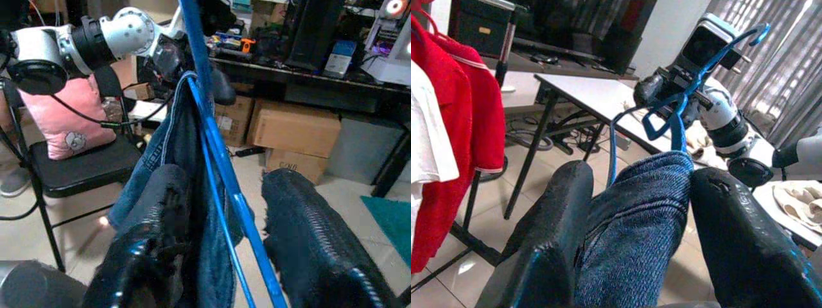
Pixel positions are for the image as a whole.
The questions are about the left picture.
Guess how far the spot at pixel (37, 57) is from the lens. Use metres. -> Approx. 0.303 m.
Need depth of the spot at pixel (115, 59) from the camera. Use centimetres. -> Approx. 35.4 cm.
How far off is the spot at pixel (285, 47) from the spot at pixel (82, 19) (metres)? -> Approx. 1.098 m.
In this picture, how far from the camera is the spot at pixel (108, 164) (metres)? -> Approx. 0.968 m.
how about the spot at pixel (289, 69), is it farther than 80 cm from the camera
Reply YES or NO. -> YES.
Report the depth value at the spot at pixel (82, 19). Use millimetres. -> Approx. 328 mm.
